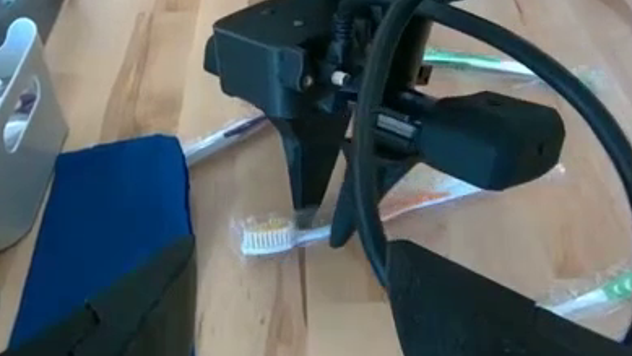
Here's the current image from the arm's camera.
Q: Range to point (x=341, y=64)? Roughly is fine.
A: 22 cm.
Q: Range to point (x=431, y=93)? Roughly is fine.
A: 39 cm.
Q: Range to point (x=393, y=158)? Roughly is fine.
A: 25 cm.
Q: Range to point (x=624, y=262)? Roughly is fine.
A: 30 cm.
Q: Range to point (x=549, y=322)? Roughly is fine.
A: 7 cm.
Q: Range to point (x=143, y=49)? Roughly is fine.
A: 43 cm.
